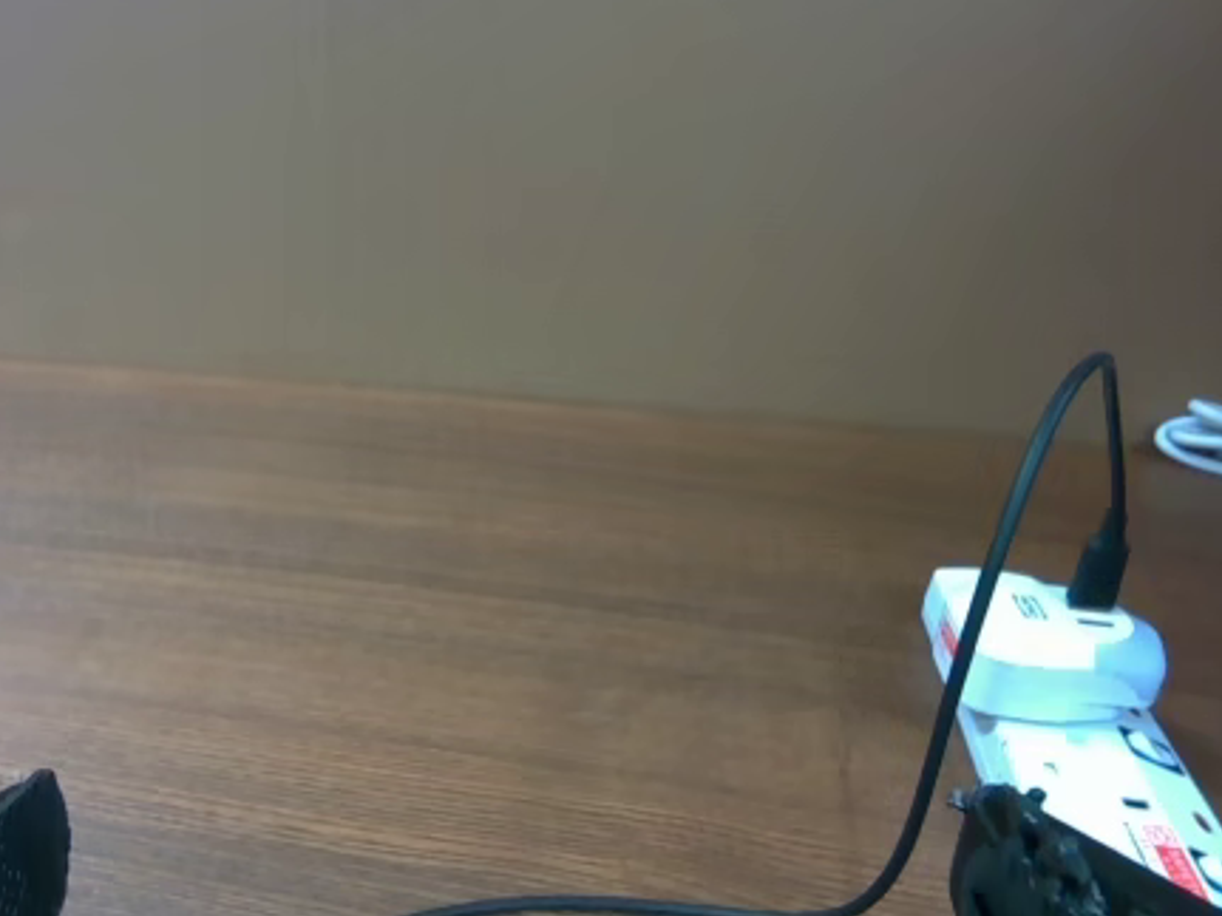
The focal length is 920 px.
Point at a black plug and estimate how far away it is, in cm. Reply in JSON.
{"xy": [1104, 554], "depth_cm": 31.8}
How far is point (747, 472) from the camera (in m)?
0.536
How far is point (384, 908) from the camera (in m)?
0.279
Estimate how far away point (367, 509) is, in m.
0.489
